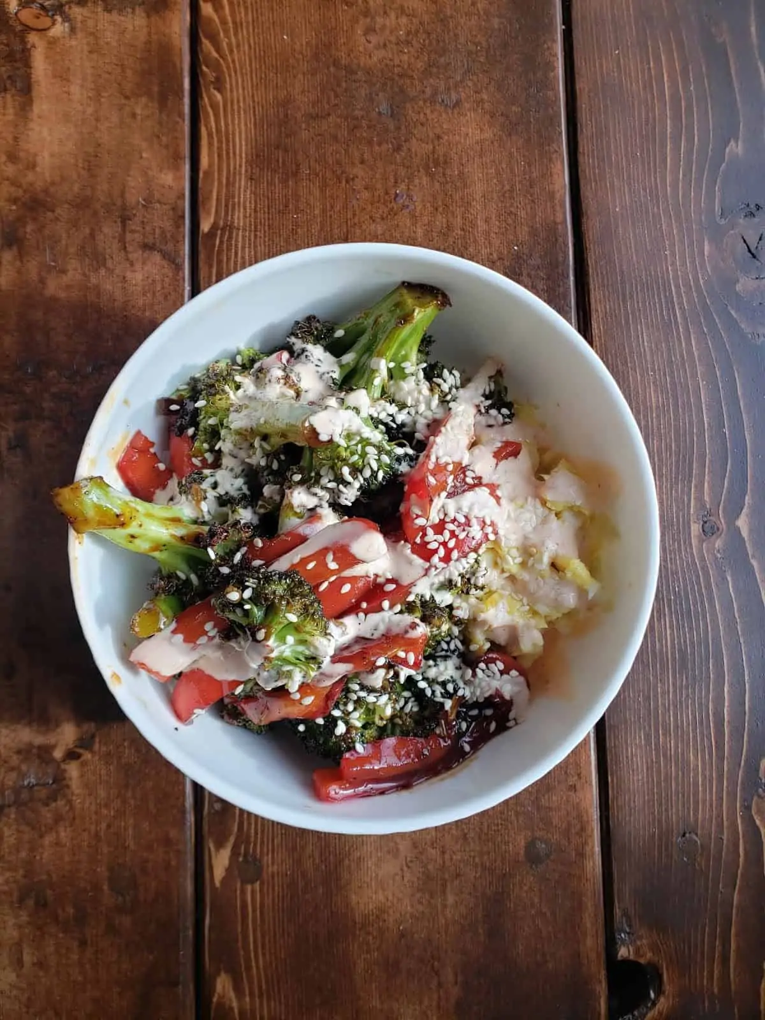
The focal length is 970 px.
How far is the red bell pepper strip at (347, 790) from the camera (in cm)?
28.5
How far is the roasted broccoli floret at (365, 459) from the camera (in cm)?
26.8
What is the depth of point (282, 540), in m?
0.262
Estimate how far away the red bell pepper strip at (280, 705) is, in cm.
27.3
